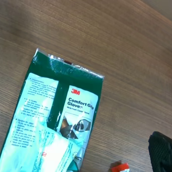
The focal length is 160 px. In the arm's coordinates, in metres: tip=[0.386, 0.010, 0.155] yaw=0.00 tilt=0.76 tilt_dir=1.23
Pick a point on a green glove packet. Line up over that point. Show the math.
Green glove packet: pixel (60, 114)
Where the gripper would land: (41, 131)
Error right in the image: about 0.030 m
Error up in the image: about 0.027 m
Image right, in the arm's axes = (cos(yaw), sin(yaw)) = (cos(0.00), sin(0.00)) = (1.000, 0.000)
Image up, in the arm's axes = (-sin(yaw), cos(yaw)) = (0.000, 1.000)
Move = error right * image right + error up * image up = 0.030 * (1.000, 0.000) + 0.027 * (0.000, 1.000) = (0.030, 0.027) m
Goal = tip + move = (0.386, 0.010) + (0.030, 0.027) = (0.416, 0.037) m
Length of the move = sqrt(0.030^2 + 0.027^2) = 0.040 m
Lined up already (within 0.02 m)? 0.040 >= 0.02, so no
